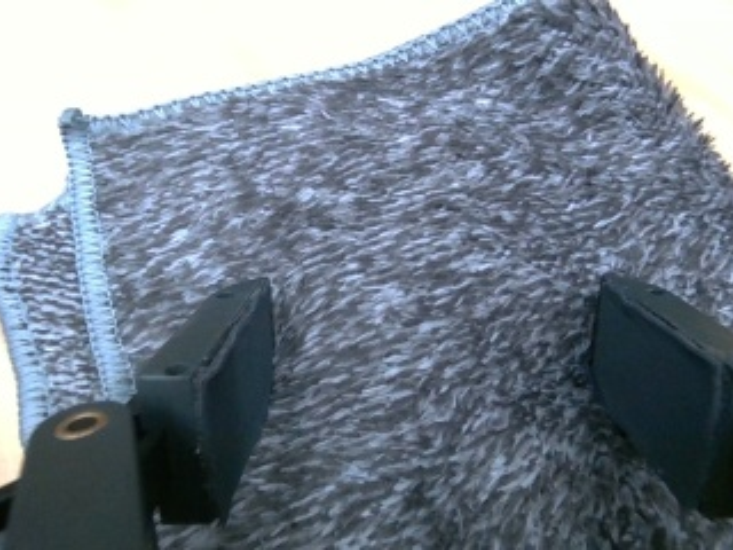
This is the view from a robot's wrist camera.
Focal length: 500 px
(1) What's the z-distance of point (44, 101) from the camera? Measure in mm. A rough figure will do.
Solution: 143 millimetres
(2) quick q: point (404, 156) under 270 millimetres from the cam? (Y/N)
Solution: Y
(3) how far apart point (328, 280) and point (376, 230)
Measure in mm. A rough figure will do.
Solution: 15 millimetres
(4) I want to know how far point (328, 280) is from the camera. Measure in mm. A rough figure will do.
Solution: 99 millimetres
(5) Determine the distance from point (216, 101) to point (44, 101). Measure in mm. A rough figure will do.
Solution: 55 millimetres
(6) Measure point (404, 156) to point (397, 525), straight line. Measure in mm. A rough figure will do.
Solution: 76 millimetres
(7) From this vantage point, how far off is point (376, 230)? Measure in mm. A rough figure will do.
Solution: 103 millimetres
